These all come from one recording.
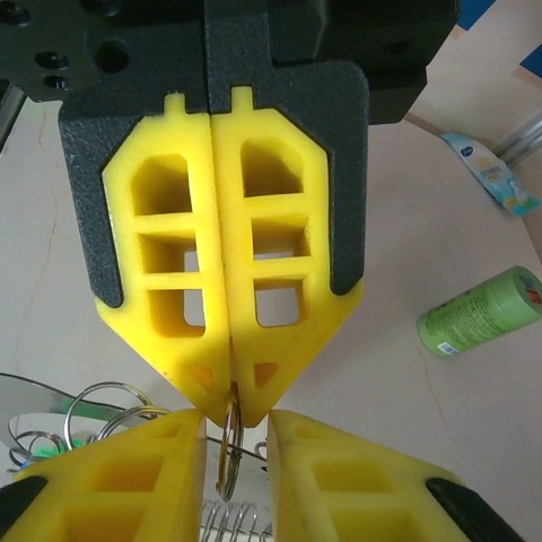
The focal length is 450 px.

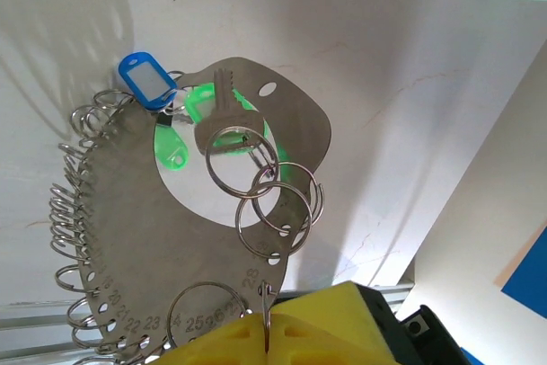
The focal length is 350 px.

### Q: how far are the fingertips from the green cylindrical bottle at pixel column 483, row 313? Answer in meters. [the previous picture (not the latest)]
0.365 m

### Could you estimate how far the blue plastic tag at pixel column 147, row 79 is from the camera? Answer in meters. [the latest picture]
0.196 m

